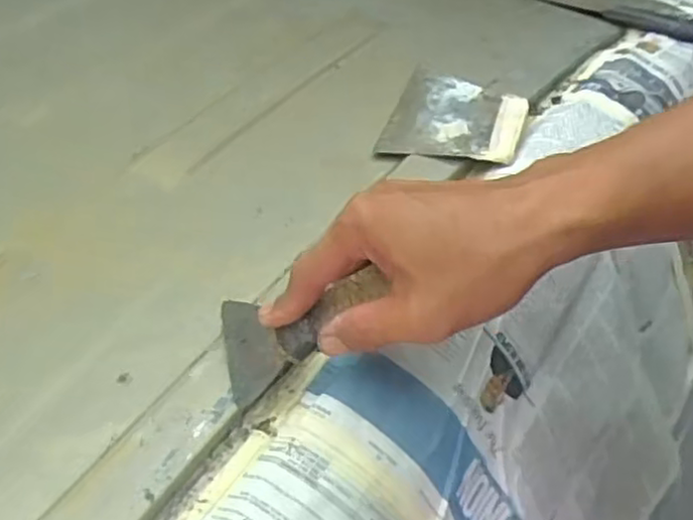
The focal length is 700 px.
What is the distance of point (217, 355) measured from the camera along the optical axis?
38.8 centimetres

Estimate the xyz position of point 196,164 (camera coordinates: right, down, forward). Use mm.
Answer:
(-110, -70, 513)

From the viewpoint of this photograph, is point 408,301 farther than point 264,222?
No

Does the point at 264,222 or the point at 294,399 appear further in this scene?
the point at 264,222

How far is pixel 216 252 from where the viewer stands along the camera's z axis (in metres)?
0.459

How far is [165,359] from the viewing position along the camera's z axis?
0.393 meters

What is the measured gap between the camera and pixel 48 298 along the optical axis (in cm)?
42.5

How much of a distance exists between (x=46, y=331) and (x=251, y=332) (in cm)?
12.7

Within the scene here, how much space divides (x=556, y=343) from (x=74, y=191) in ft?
1.137

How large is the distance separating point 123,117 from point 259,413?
28.5 centimetres

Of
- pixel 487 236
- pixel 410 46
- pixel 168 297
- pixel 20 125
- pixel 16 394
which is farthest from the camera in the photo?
pixel 410 46

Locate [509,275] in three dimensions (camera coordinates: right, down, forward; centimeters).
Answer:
(7.2, 0.7, 30.8)

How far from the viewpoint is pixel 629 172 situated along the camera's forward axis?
0.299 m

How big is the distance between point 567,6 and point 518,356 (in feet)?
1.699

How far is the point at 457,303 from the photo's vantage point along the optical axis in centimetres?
31.2

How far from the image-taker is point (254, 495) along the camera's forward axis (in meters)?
0.332

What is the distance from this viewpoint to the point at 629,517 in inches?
20.14

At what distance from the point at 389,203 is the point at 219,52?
14.46 inches

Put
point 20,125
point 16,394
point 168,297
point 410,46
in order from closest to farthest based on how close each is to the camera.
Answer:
1. point 16,394
2. point 168,297
3. point 20,125
4. point 410,46

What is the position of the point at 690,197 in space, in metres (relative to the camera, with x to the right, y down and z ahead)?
(0.147, -0.027, 0.299)

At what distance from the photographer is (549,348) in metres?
0.445

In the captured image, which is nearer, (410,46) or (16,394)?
(16,394)

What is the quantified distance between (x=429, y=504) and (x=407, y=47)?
1.440ft
